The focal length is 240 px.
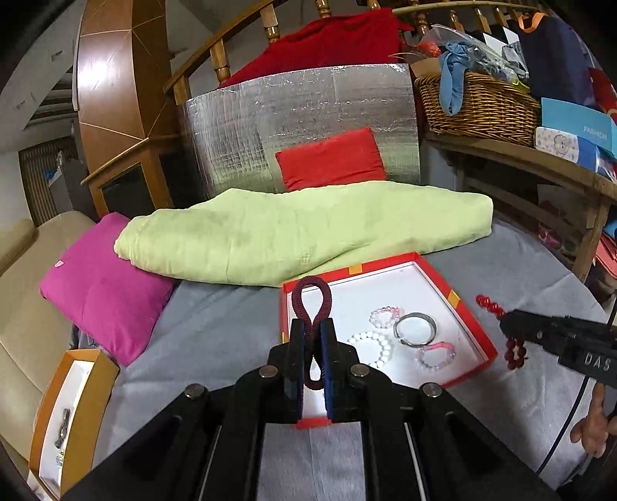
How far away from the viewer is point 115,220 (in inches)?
20.66

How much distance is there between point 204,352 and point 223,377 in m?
0.072

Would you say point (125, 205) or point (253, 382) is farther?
point (125, 205)

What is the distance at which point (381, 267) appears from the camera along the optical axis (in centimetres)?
43.8

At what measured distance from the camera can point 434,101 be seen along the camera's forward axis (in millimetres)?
592

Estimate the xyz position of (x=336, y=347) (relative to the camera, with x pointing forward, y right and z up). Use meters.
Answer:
(0.095, 0.012, -0.035)

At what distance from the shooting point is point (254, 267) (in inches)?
17.49

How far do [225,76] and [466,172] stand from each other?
1215 millimetres

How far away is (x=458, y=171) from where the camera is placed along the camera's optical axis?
0.941 metres

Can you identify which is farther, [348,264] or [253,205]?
[253,205]

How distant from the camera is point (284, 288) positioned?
42.3cm

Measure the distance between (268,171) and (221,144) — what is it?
24.4cm

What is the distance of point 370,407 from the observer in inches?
2.41

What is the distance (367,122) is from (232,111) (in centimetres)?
56.4

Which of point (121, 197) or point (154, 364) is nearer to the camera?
point (154, 364)

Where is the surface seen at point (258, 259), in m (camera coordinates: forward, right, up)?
(0.444, -0.094, 0.009)

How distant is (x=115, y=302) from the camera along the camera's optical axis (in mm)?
375

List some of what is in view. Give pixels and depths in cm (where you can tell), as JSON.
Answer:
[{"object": "white bead bracelet", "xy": [372, 347]}, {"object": "wicker basket", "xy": [474, 104], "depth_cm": 45.6}, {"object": "long green cushion", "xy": [301, 231], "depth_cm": 48.0}, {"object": "silver bangle", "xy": [415, 328]}, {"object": "magenta pillow", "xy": [104, 285], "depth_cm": 37.9}, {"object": "grey cloth", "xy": [216, 339], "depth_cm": 37.8}]
